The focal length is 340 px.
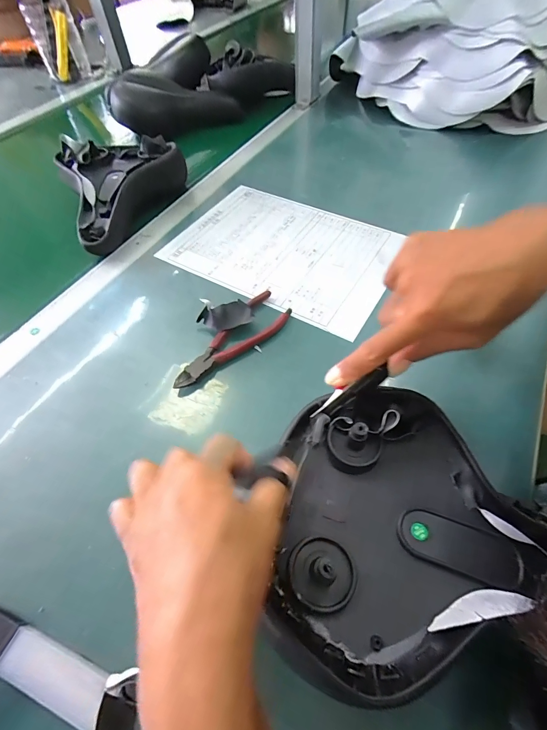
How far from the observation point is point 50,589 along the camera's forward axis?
0.26m

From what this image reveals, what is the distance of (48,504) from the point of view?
296 millimetres

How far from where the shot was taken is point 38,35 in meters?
0.85

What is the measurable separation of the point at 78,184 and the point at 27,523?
0.46m

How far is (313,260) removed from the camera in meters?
0.46

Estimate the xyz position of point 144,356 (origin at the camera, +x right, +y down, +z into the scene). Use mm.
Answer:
(-143, -10, 381)

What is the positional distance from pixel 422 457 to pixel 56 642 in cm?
28.1

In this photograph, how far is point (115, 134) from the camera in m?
1.04

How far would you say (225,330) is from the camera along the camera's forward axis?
375 millimetres

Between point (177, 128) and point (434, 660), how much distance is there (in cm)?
87.7

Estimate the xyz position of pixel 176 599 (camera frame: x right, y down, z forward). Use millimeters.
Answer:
(-37, 90, 132)

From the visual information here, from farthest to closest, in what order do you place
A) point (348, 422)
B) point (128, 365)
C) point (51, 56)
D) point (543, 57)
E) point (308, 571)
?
point (51, 56) > point (543, 57) > point (128, 365) > point (348, 422) > point (308, 571)

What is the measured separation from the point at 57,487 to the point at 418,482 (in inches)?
11.80

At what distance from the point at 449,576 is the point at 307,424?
13.1 cm

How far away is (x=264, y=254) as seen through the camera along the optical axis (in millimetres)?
469

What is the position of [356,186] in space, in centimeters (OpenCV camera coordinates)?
(16.8, -36.0, 69.5)

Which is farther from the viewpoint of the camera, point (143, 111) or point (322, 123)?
point (322, 123)

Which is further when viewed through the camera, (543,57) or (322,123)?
(322,123)

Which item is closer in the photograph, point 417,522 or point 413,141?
point 417,522

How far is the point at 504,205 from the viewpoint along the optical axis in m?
0.71

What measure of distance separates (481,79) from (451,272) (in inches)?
25.46

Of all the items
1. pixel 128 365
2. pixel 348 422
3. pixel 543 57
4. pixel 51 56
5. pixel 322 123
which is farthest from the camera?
pixel 51 56

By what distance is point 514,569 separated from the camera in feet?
0.71
